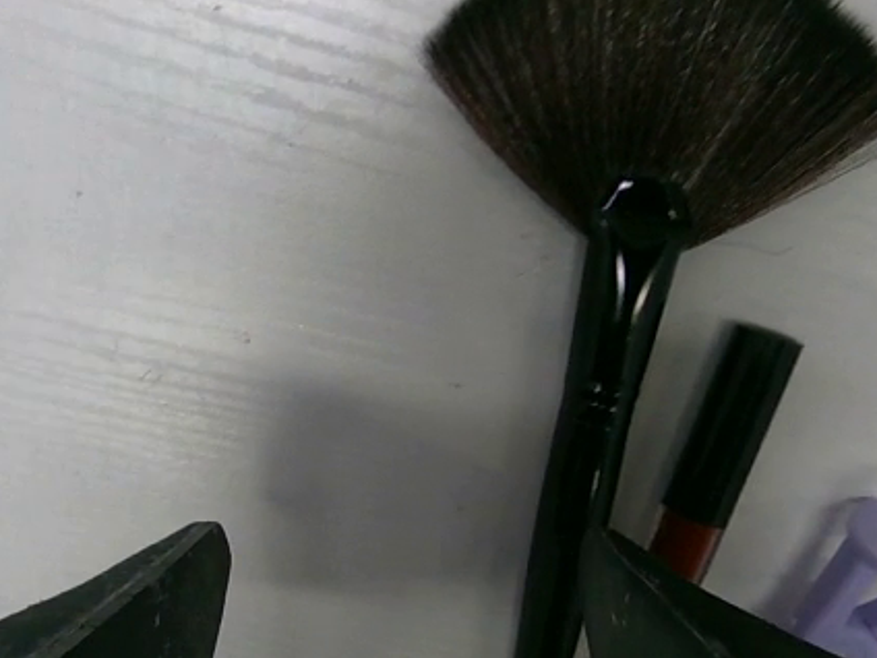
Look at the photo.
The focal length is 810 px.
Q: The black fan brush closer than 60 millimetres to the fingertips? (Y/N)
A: N.
